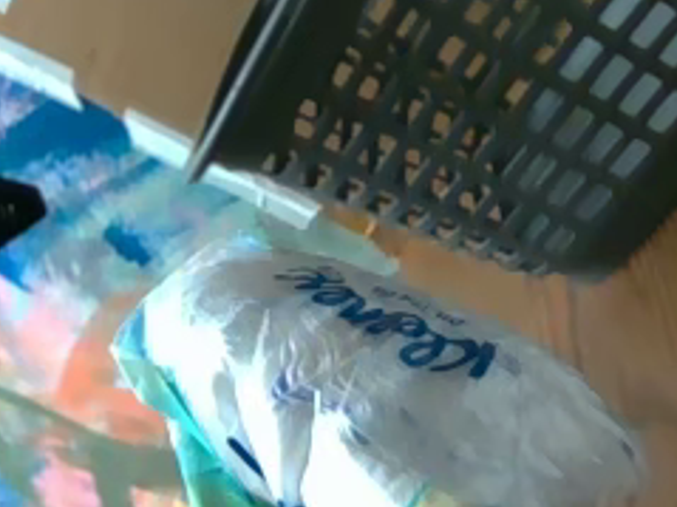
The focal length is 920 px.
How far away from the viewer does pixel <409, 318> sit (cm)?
9.5
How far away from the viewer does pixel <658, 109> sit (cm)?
53.1
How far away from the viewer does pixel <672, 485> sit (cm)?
46.3
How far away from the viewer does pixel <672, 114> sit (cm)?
53.5
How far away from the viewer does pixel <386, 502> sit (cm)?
7.5
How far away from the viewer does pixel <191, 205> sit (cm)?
107.0
